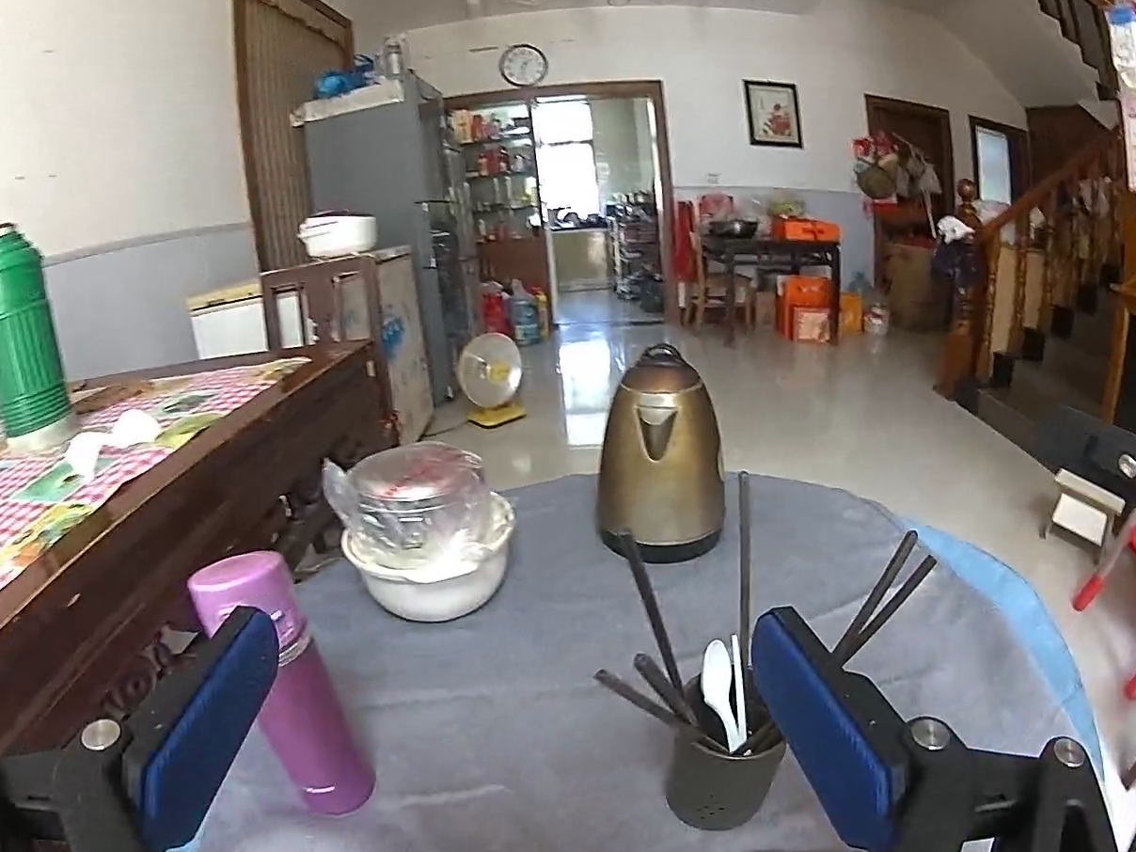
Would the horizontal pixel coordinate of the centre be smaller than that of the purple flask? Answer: no
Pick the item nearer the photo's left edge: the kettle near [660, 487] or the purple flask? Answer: the purple flask
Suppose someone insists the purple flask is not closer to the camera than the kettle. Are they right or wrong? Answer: wrong
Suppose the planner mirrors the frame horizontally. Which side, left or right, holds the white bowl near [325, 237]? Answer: right
